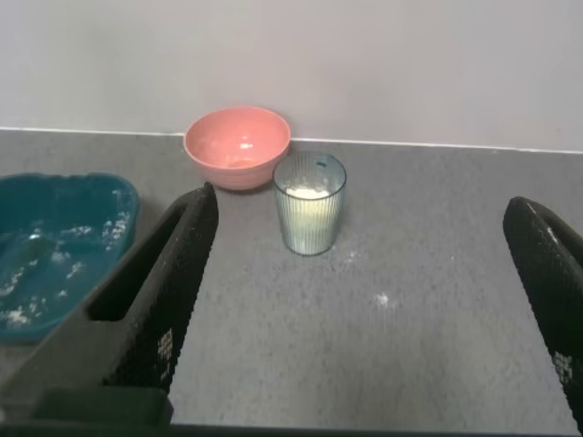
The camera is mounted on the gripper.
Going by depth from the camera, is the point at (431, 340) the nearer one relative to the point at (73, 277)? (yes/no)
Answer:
yes
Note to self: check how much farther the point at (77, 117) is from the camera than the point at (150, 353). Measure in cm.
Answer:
59.9cm
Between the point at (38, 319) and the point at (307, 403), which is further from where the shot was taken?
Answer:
the point at (38, 319)
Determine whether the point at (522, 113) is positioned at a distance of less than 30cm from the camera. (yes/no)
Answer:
no
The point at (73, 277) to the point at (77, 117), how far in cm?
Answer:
31.7cm
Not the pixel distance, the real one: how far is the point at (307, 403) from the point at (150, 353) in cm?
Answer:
33.9cm
